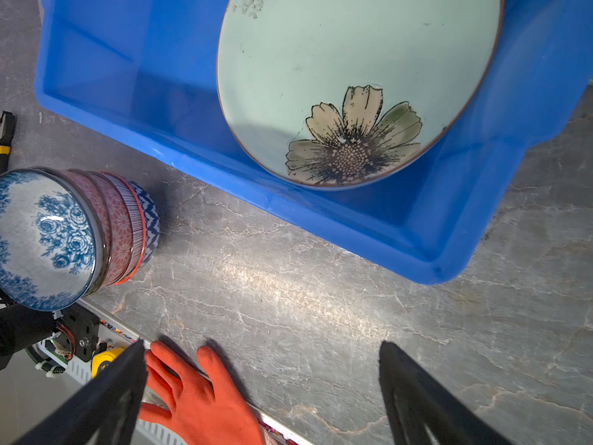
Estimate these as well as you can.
[request] If this photo were printed on thin paper and viewed from the printed side, on which side would the blue plastic bin located at (133,77) be: right or left?
[reply] left
[request] Which way should a virtual pan shift the view, left or right, so that the blue plastic bin located at (133,77) drifts toward the centre?
[reply] left
